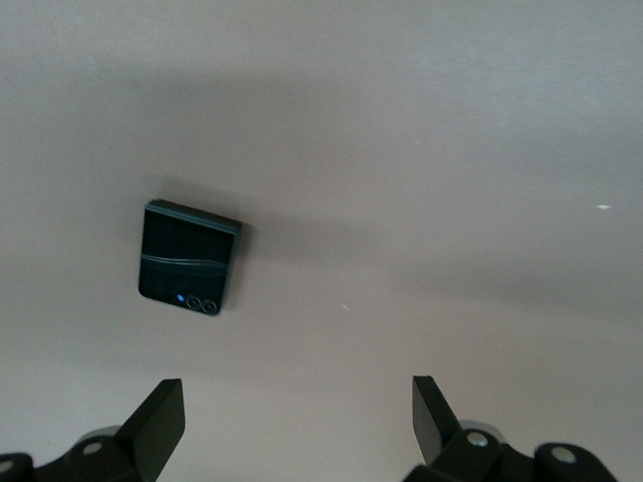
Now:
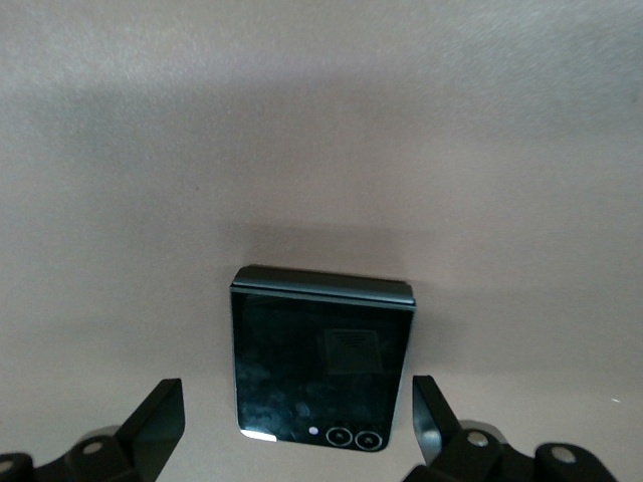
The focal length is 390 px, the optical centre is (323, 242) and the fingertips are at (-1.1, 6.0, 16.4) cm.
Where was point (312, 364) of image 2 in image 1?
[183, 256]
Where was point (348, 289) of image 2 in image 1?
[207, 219]
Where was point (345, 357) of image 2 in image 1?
[200, 254]
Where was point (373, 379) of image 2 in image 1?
[215, 270]
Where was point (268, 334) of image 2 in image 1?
[162, 236]
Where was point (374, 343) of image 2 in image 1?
[215, 249]
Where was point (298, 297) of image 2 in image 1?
[181, 218]
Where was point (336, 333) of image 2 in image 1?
[197, 241]
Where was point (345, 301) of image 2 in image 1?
[204, 224]
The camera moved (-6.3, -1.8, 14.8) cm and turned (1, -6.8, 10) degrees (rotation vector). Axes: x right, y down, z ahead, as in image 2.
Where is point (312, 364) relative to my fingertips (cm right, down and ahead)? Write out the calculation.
In image 1: (183, 256)
Lens distortion: small
Without the rotation = (183, 256) rotated by (-1, 6.8, -10) degrees = (238, 282)
Parallax in y = 282 - 364 = -82 px
Pixels from centre = 282 - 242 = 40 px
Depth = (focal length * move down - pixels from centre * move ahead) / parallax = (390 * (-1.8) - 40 * 14.8) / (-82) = (-702 - 592) / (-82) = -1294 / (-82) = 15.8 cm
Right of the camera = (x - centre x) * depth / focal length = (312 - 323) * 15.8 / 390 = -0.4 cm
Down from the camera = (y - centre y) * depth / focal length = (364 - 242) * 15.8 / 390 = 4.9 cm
From the fingertips = (right, down, depth) - fingertips = (-0.4, 4.9, 15.8) - (-1.1, 6.0, 16.4) = (0.7, -1.1, -0.6) cm
If I closed now, would that point be between the fingertips? maybe
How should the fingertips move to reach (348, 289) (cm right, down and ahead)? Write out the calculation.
In image 1: (207, 219)
Lens distortion: small
Without the rotation = (207, 219) rotated by (-1, 6.8, -10) degrees = (254, 242)
Parallax in x = 254 - 348 = -94 px
Pixels from centre = 254 - 323 = -69 px
Depth = (focal length * move right - pixels from centre * move ahead) / parallax = (390 * (-6.3) - (-69) * 14.8) / (-94) = (-2457 - (-1021.2)) / (-94) = -1435.8 / (-94) = 15.3 cm
Right of the camera = (x - centre x) * depth / focal length = (348 - 323) * 15.3 / 390 = 1.0 cm
Down from the camera = (y - centre y) * depth / focal length = (289 - 242) * 15.3 / 390 = 1.8 cm
From the fingertips = (right, down, depth) - fingertips = (1.0, 1.8, 15.3) - (-1.1, 6.0, 16.4) = (2.1, -4.2, -1.1) cm
If I closed now, would that point be between the fingertips? no
